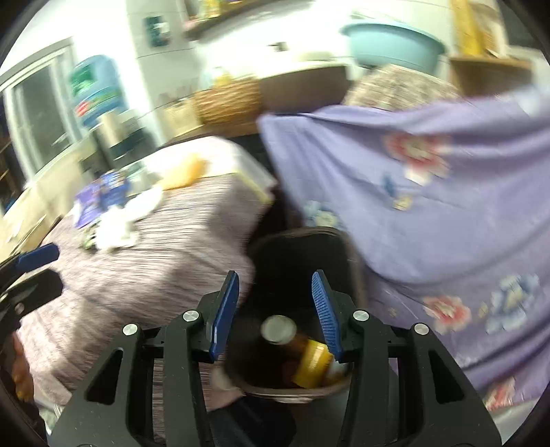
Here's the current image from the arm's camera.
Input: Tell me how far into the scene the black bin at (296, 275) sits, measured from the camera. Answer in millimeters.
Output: 470 mm
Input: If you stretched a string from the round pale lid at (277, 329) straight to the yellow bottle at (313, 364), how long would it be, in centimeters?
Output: 10.3 cm
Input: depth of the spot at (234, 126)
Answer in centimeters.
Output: 60.7 cm
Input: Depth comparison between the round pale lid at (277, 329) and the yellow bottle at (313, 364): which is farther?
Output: The round pale lid
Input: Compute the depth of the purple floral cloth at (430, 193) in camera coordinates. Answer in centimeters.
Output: 33.6 cm
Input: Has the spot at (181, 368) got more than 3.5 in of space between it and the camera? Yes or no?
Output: No
